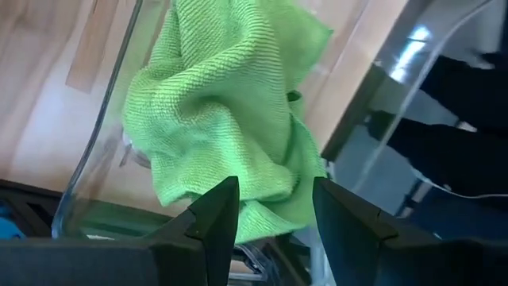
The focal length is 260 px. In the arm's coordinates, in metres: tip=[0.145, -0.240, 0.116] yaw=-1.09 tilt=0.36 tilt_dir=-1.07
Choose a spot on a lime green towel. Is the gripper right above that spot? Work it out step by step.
Lime green towel: pixel (226, 112)
Where the gripper would land: (242, 150)
Gap right in the picture: about -0.007 m
Gap up in the picture: about 0.023 m
Picture right, in the arm's axes = (cos(yaw), sin(yaw)) = (cos(-1.09), sin(-1.09)) = (0.462, -0.887)
Picture up, in the arm's axes = (-sin(yaw), cos(yaw)) = (0.887, 0.462)
Move = gap right * picture right + gap up * picture up = -0.007 * (0.462, -0.887) + 0.023 * (0.887, 0.462) = (0.017, 0.017) m
Goal = tip + move = (0.145, -0.240) + (0.017, 0.017) = (0.162, -0.223) m
Length of the move = sqrt(0.017^2 + 0.017^2) = 0.024 m
Lined up (within 0.02 m)? 0.024 >= 0.02, so no
